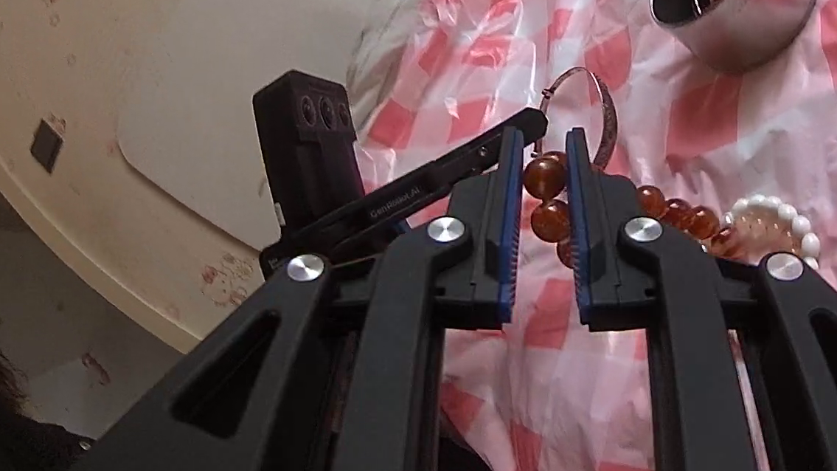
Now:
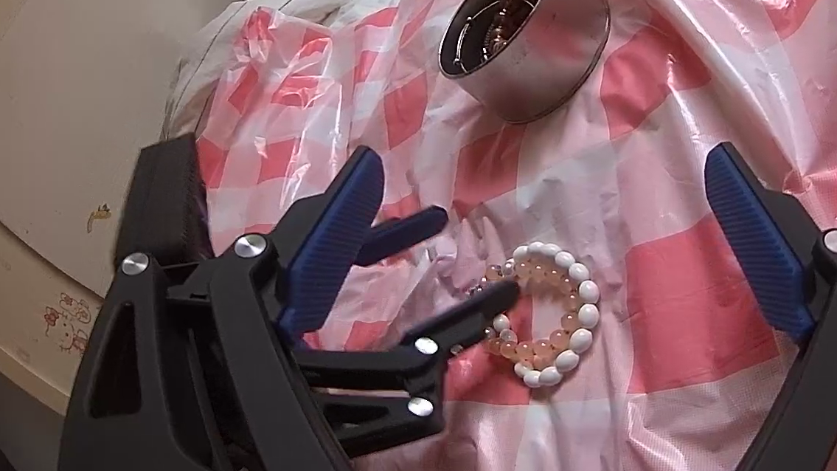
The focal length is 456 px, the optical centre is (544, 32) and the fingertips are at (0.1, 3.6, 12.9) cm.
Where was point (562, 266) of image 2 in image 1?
[784, 219]
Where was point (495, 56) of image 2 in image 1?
[716, 5]
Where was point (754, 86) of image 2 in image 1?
out of view
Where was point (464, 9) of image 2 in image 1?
out of view
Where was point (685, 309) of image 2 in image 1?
out of view
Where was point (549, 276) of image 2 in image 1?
[769, 230]
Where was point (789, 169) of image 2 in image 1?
out of view
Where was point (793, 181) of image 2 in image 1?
out of view
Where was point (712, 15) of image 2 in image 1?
out of view
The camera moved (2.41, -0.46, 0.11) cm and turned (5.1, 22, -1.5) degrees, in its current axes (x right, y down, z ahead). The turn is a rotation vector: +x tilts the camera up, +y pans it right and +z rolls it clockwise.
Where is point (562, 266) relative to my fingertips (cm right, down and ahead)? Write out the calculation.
Same point in image 1: (784, 219)
Lens distortion: too large to triangulate
Depth ≈ 17.2 cm
Right of the camera ≈ 0.7 cm
Down from the camera ≈ 9.7 cm
Offset = (right, down, depth) - fingertips = (0.7, 9.7, 17.2) - (0.1, 3.6, 12.9) = (0.6, 6.1, 4.3) cm
Between the fingers? no
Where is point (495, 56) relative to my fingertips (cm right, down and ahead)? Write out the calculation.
Same point in image 1: (716, 5)
Lens distortion: too large to triangulate
Depth ≈ 22.8 cm
Right of the camera = (x - centre x) · depth / focal length = (495 - 544) · 22.8 / 456 = -2.5 cm
Down from the camera = (y - centre y) · depth / focal length = (56 - 32) · 22.8 / 456 = 1.2 cm
Offset = (right, down, depth) - fingertips = (-2.5, 1.2, 22.8) - (0.1, 3.6, 12.9) = (-2.6, -2.4, 9.9) cm
Between the fingers? no
